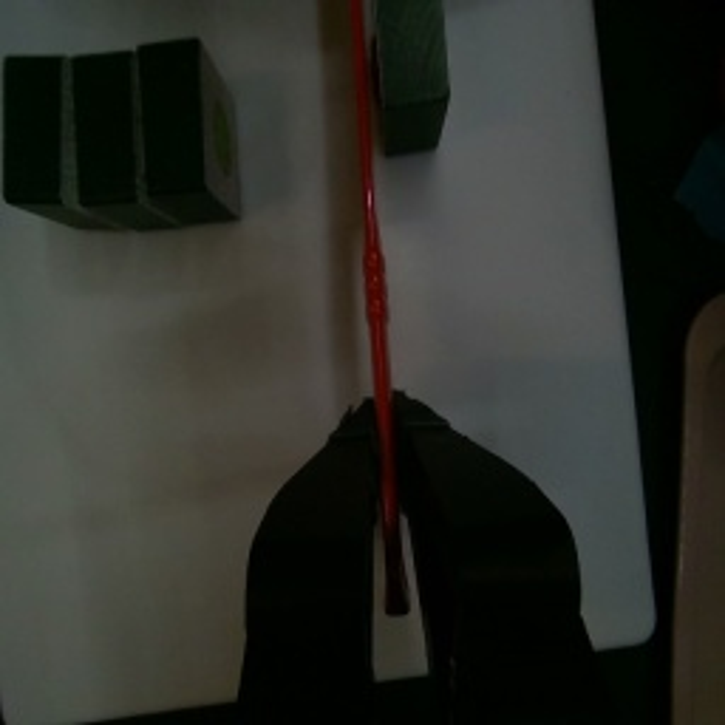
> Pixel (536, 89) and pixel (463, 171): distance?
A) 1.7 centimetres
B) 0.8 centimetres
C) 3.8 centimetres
C
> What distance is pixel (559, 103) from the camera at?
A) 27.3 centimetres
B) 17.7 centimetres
B
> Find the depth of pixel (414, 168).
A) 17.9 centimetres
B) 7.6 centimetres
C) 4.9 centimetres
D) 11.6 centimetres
A
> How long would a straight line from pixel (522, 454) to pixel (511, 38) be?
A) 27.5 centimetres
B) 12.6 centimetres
B
